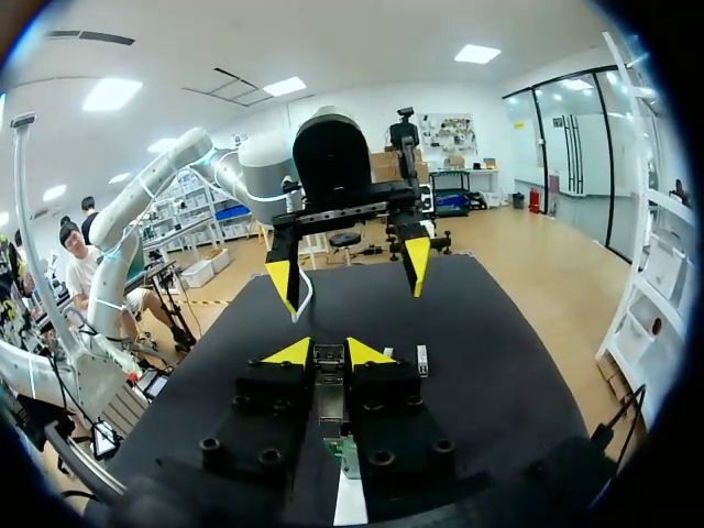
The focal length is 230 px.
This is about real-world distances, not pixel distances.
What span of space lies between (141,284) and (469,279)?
4.815 feet

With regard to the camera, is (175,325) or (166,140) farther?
(166,140)

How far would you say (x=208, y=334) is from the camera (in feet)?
1.490

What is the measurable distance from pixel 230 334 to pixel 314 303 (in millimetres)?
206

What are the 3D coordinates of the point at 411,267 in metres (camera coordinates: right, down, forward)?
(0.053, 0.008, 0.158)

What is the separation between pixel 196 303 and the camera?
216.9 cm

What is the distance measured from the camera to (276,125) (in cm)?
359.8

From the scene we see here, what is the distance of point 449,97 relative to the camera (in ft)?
10.092

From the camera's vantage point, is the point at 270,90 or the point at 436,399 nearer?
the point at 436,399

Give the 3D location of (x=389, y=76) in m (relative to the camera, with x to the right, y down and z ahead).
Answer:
(0.868, -2.933, 2.878)

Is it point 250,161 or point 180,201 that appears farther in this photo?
point 180,201

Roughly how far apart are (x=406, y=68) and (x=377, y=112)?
974mm

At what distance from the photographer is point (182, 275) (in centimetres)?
251.4

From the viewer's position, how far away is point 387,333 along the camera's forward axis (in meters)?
0.390

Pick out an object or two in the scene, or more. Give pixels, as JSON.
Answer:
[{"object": "small silver optical module", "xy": [327, 356]}]

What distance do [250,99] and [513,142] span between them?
4889 millimetres

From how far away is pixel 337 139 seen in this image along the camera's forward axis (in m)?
0.183

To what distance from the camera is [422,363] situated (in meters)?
0.301
